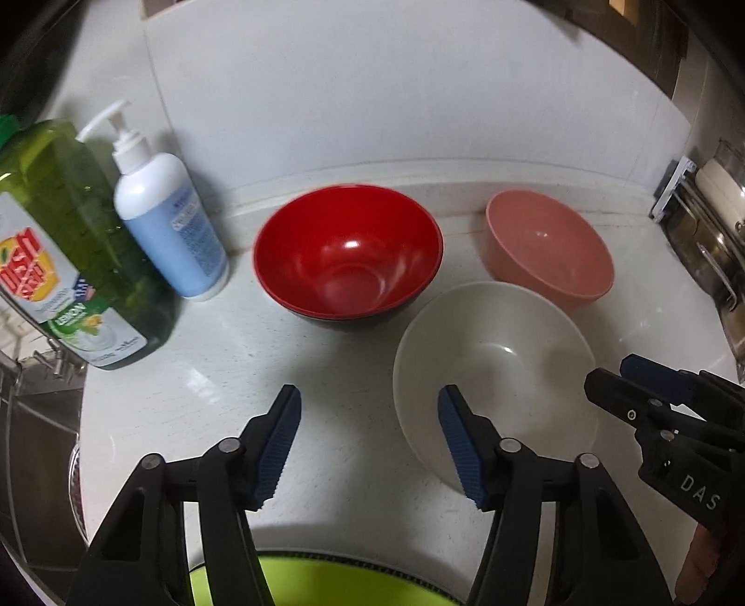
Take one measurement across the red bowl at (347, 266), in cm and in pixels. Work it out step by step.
Real size: about 12.0 cm
Opposite edges: (252, 266), (443, 238)
Size in the image = sqrt((443 - 252)^2 + (266 - 238)^2) = 193 px
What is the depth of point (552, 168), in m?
0.256
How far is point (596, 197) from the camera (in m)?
0.285
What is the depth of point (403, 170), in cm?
23.9
